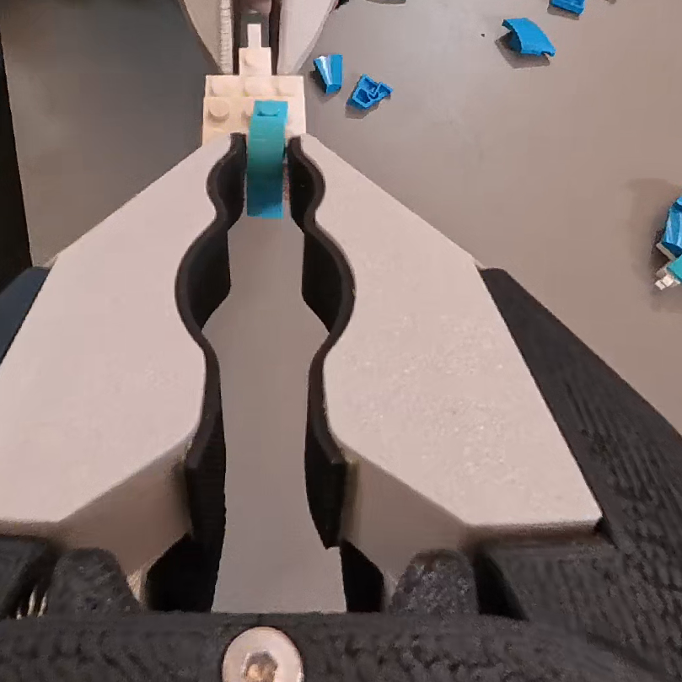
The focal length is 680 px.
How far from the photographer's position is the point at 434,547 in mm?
72

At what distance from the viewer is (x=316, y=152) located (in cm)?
11.9

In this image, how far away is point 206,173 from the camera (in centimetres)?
11.3

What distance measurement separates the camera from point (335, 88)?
0.968 feet

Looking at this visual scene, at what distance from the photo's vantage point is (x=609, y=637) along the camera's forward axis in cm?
6.5

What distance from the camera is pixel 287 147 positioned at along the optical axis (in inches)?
5.27

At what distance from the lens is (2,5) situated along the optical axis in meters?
0.283
